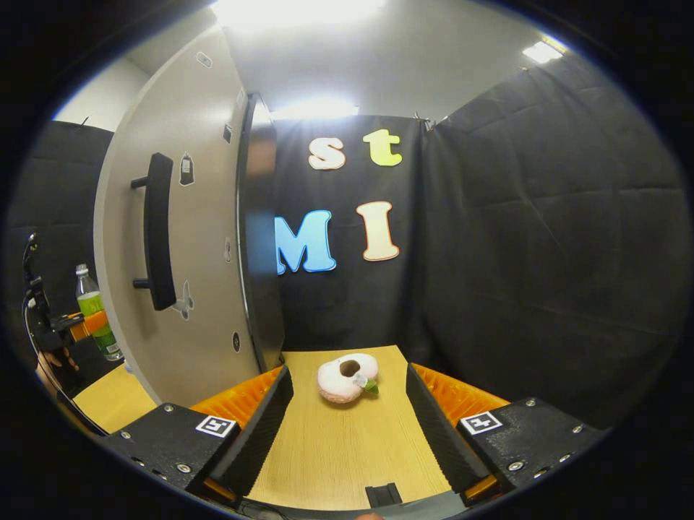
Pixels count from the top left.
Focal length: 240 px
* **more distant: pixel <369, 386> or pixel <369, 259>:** pixel <369, 259>
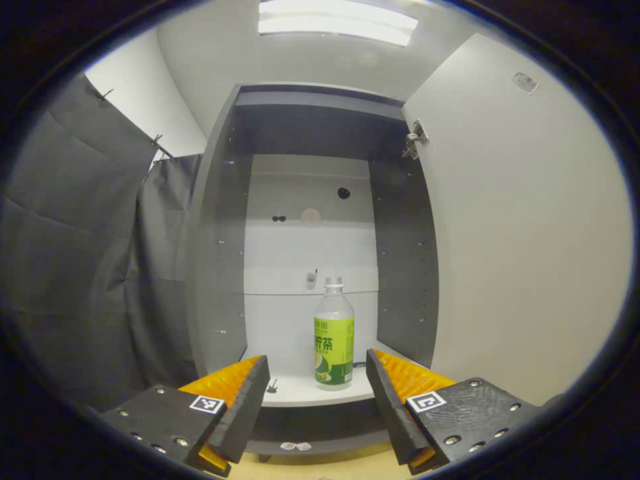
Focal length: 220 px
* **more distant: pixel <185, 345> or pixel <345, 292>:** pixel <185, 345>
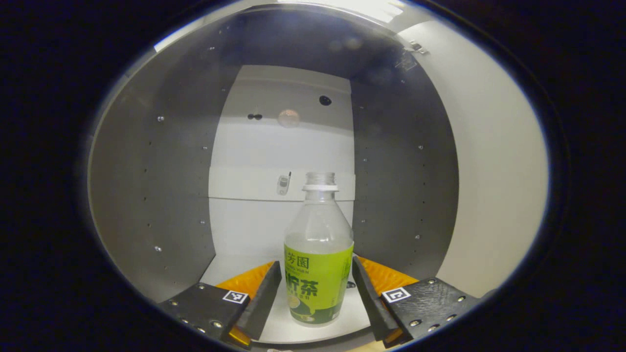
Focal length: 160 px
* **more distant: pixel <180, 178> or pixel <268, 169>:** pixel <268, 169>
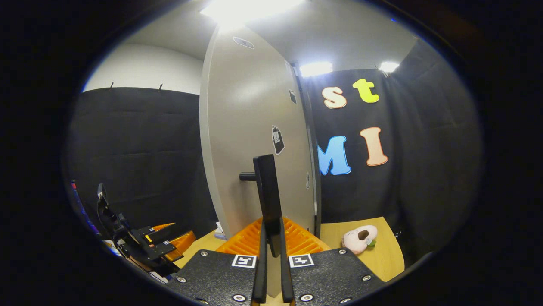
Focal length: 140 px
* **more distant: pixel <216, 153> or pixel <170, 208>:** pixel <170, 208>
